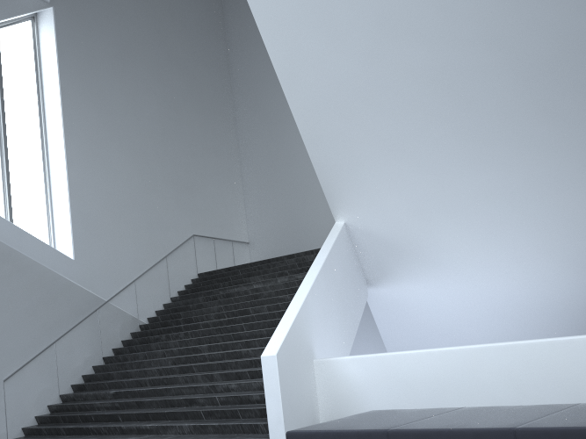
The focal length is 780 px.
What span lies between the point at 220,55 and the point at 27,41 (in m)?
8.46

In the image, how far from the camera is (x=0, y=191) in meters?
16.2

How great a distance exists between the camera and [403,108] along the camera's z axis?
12.5m

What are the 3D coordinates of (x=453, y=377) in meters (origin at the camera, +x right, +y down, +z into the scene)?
(2.16, 2.13, 10.45)

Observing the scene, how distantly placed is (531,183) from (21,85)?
36.9ft

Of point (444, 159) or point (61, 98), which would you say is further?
point (61, 98)

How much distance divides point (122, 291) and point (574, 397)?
460 inches

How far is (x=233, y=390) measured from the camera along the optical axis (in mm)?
12678

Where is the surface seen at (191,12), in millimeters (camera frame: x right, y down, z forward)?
(-3117, -6308, 24006)

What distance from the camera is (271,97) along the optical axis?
24558mm

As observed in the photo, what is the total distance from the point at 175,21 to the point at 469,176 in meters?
12.9

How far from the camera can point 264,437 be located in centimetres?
1042

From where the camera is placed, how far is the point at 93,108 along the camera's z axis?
61.1 ft

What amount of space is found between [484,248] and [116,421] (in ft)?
24.1

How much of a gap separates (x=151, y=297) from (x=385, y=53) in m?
10.1

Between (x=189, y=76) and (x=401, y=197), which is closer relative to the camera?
(x=401, y=197)

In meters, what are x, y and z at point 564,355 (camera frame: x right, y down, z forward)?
(3.30, 1.65, 9.51)

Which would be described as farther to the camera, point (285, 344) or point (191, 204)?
point (191, 204)

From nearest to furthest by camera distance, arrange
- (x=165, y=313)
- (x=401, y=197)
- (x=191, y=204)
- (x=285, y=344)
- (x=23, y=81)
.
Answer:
1. (x=285, y=344)
2. (x=401, y=197)
3. (x=23, y=81)
4. (x=165, y=313)
5. (x=191, y=204)

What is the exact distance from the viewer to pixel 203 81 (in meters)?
24.0

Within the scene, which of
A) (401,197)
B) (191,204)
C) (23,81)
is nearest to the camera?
(401,197)

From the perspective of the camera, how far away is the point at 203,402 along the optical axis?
12.6m

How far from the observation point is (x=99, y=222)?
18.1 meters
